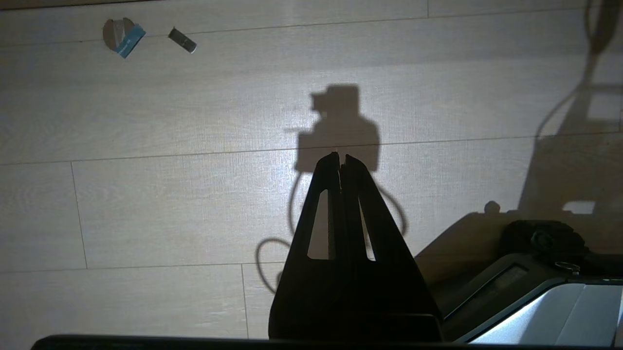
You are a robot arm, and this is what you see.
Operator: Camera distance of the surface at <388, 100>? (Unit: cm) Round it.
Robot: approx. 52 centimeters
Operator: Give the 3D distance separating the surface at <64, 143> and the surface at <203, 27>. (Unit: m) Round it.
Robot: approx. 0.32 meters
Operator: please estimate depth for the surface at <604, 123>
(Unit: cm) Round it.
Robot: approx. 52 centimeters
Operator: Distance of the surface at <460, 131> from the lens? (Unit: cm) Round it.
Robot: approx. 52 centimeters
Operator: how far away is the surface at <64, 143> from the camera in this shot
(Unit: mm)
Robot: approx. 548 millimeters
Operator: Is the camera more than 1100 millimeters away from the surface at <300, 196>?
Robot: no
